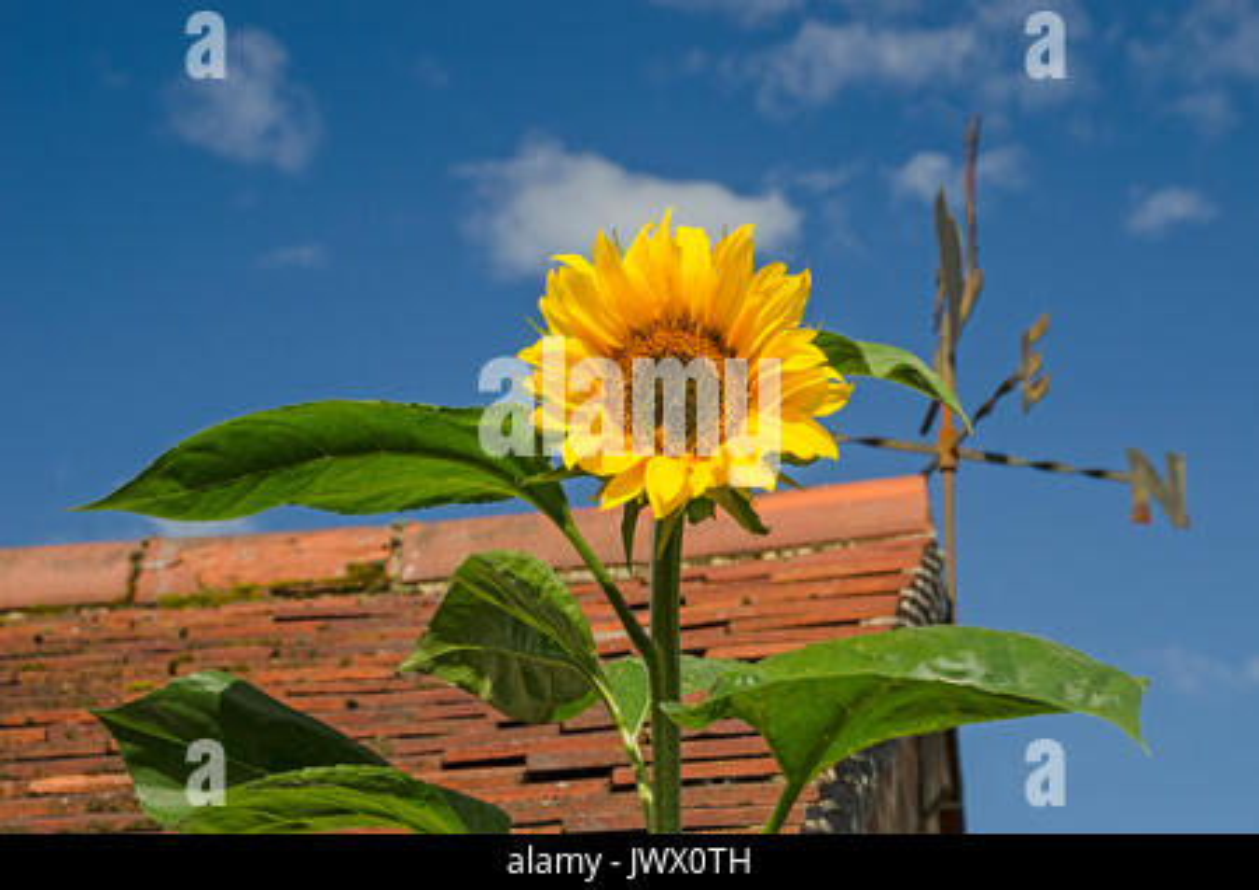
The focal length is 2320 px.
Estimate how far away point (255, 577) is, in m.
3.42
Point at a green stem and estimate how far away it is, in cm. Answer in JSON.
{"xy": [667, 675], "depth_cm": 122.8}
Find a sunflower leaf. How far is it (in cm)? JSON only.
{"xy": [337, 463], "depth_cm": 126.3}
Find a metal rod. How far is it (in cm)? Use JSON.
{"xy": [986, 457], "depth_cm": 368.9}
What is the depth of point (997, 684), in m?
1.11
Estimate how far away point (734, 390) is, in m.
1.20
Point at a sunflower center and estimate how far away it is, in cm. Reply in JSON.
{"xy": [692, 382], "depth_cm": 119.7}
